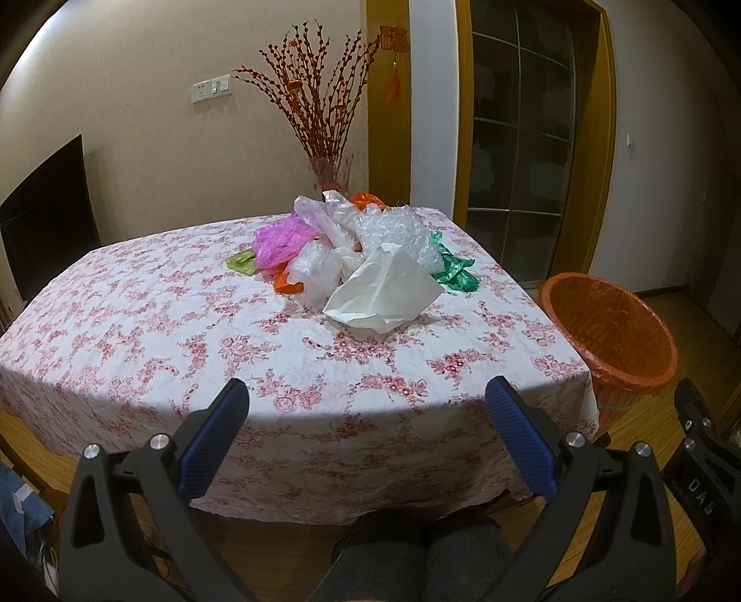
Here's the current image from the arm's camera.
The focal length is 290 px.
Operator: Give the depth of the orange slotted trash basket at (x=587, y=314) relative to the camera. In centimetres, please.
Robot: Roughly 45.0 cm.
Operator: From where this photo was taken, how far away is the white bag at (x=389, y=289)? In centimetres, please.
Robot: Approximately 30.0 cm.
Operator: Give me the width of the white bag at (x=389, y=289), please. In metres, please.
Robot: It measures about 0.091 m.
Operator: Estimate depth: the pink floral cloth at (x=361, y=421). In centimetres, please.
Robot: Depth: 21.9 cm.
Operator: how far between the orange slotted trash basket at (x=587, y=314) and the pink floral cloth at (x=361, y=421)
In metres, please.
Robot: Roughly 0.510 m in a straight line.
